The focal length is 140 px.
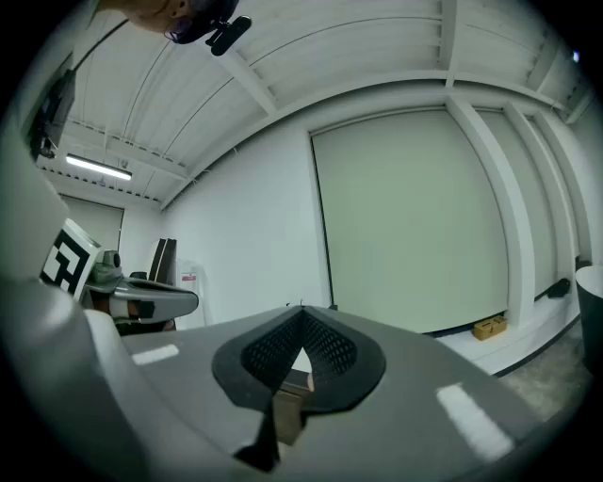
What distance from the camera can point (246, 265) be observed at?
120.6cm

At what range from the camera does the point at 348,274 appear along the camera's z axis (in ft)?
3.388

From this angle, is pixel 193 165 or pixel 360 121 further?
pixel 193 165

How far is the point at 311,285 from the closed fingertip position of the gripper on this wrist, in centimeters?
89.1

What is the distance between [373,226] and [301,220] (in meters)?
0.542

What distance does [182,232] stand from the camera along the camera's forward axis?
1869 millimetres

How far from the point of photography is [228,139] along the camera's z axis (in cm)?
135.3

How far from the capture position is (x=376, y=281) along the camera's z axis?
0.942 m

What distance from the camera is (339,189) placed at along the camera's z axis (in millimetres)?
1117

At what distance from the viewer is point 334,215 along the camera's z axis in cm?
111.6

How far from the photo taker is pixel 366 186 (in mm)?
1026

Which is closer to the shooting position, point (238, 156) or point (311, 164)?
point (311, 164)

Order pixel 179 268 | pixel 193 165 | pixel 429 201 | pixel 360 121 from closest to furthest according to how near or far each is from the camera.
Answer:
1. pixel 429 201
2. pixel 360 121
3. pixel 179 268
4. pixel 193 165

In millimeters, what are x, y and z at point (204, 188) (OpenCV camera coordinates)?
(-1460, -742, 1704)

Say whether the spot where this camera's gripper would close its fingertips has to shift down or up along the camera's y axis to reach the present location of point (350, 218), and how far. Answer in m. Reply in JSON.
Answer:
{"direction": "up", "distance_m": 0.220}

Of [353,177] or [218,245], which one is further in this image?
[218,245]

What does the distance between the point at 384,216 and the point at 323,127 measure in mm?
1070

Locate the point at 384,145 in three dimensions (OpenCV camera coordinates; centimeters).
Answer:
(66.2, -80.5, 97.4)

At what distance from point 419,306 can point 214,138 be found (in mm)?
2716

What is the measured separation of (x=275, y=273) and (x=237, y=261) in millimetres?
451

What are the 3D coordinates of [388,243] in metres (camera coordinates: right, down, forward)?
(0.589, 0.022, 0.931)

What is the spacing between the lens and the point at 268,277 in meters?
1.097

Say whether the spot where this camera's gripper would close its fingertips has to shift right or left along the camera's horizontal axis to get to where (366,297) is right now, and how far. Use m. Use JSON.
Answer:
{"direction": "right", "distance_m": 0.453}

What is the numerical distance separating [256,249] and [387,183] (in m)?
1.199

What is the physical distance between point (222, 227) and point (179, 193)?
1952mm

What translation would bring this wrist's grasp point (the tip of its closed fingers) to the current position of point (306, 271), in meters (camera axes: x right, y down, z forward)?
(0.007, 0.169, 0.875)

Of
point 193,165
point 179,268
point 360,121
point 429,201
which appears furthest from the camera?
point 193,165
